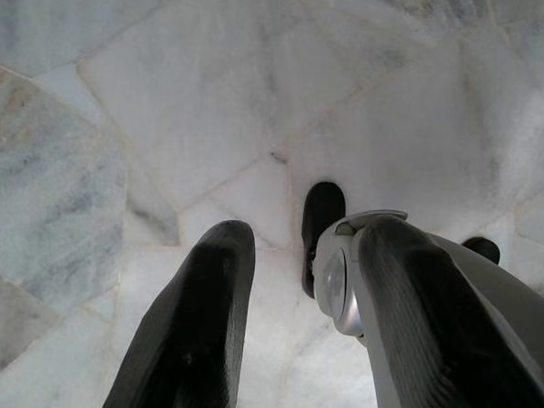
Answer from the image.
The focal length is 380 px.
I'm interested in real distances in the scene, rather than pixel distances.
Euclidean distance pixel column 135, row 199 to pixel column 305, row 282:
0.33 metres
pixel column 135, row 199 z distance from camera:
0.66 metres
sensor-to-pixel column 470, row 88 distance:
0.64 metres
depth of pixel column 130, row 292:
0.67 metres
